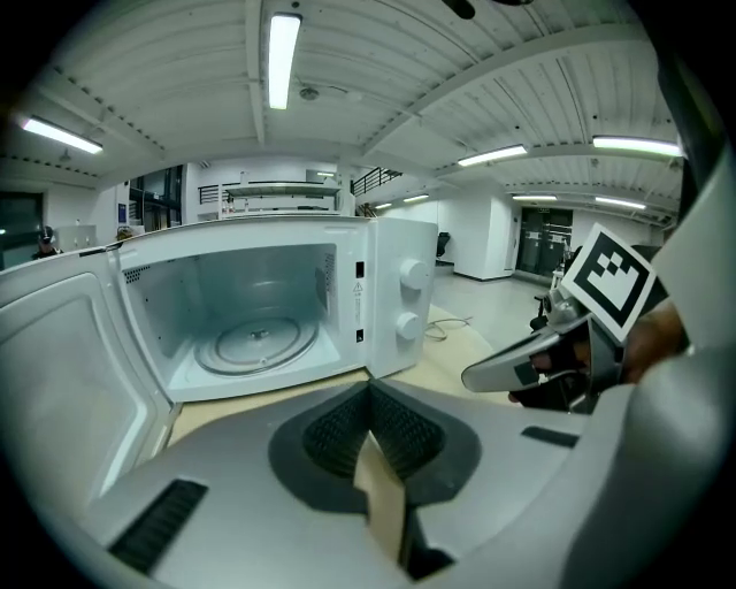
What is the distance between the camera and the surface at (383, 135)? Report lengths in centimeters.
I'd say 228.2 centimeters.

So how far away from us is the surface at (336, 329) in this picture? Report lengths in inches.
About 10.5 inches.

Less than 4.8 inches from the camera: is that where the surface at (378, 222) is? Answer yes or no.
No.

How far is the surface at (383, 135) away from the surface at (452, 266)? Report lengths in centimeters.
It comes to 398.3 centimeters.

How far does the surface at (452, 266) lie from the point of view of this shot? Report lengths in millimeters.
The surface at (452, 266) sits about 4967 millimeters away.

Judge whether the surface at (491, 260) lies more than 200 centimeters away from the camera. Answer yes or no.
Yes.

